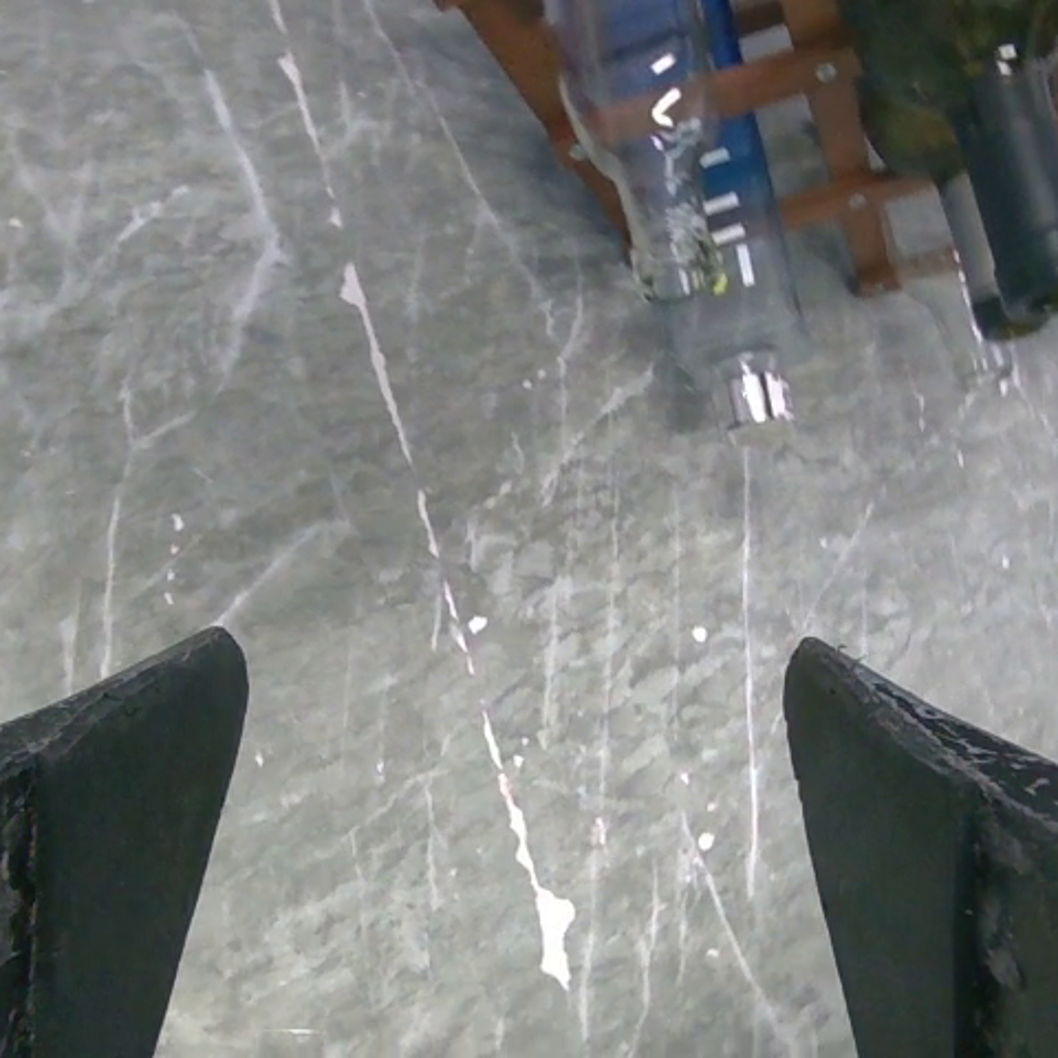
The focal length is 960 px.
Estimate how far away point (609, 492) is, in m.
0.460
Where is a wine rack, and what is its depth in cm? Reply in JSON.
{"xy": [810, 71], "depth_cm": 37.4}
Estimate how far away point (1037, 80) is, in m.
0.293
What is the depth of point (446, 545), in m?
0.418
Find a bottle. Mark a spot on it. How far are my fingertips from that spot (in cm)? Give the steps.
Where the fingertips would meet: pixel (511, 647), depth ≈ 14.9 cm
Bottle: pixel (633, 49), depth ≈ 35.2 cm
Forward = object depth − fingertip depth = 35.2 − 14.9 = 20.3 cm
Right of the fingertips ≈ 3.7 cm
Down from the fingertips ≈ -19.8 cm
Straight-line distance = √(forward² + right² + down²) = √(20.3² + 3.7² + (-19.8)²) = 28.6 cm
